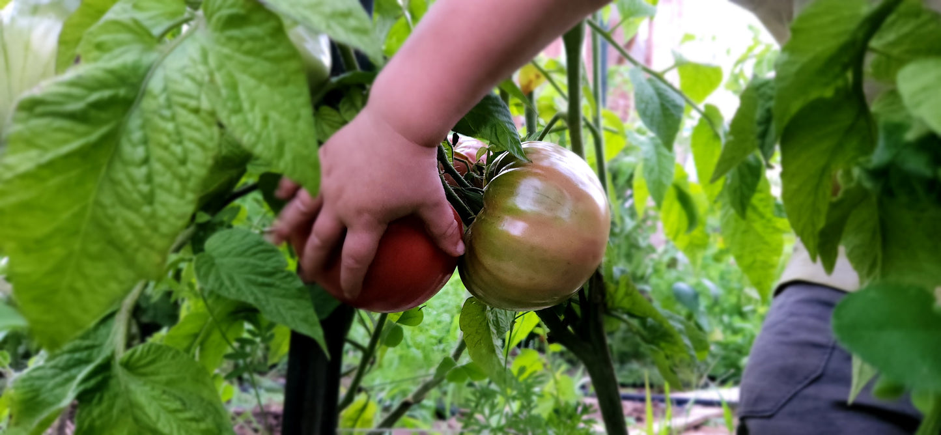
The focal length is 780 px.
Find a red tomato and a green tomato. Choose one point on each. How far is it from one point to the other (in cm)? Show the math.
Red tomato: pixel (397, 270), depth ~ 43.4 cm
Green tomato: pixel (535, 230), depth ~ 41.7 cm
Difference in the image plane ~ 7.9 cm
Depth difference = 43.4 - 41.7 = 1.7 cm
Straight-line distance = sqrt(difference in the image plane**2 + depth difference**2) = sqrt(7.9**2 + 1.7**2) = 8.1 cm
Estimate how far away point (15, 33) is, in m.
0.47
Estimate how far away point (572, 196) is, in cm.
42.7
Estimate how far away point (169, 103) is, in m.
0.32
